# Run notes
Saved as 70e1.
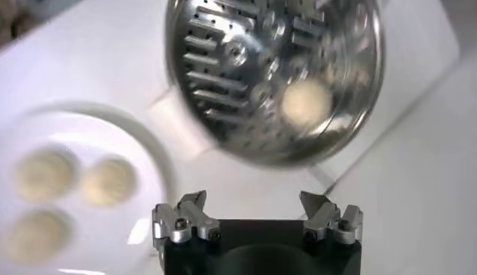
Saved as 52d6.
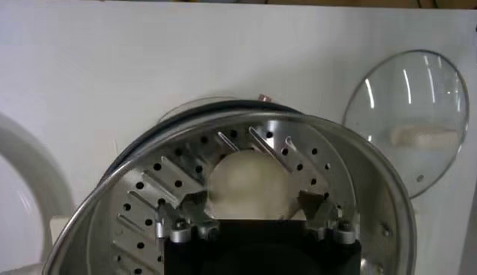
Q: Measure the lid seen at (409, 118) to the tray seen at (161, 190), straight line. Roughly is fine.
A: roughly 46 cm
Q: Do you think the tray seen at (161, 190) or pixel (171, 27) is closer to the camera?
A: That's the tray seen at (161, 190).
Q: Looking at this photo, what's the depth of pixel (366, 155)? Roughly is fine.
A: I'd say 18 cm.
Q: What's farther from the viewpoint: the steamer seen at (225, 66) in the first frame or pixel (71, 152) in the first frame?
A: The farther one is pixel (71, 152) in the first frame.
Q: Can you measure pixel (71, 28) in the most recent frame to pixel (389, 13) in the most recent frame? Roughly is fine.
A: The distance is about 47 cm.
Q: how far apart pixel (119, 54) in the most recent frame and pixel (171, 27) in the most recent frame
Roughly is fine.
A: Somewhere around 8 cm.
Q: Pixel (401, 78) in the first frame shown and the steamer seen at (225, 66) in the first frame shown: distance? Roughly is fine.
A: My estimate is 52 cm.
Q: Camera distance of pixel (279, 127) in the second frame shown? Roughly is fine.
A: Around 24 cm.
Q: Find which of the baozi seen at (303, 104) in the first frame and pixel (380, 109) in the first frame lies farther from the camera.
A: Pixel (380, 109) in the first frame is the farther one.
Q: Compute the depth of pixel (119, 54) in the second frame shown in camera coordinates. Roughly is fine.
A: It's about 32 cm away.
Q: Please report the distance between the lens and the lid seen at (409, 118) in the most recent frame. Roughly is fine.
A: That's 45 cm.
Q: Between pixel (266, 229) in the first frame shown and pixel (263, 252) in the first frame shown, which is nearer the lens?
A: The nearer one is pixel (263, 252) in the first frame shown.
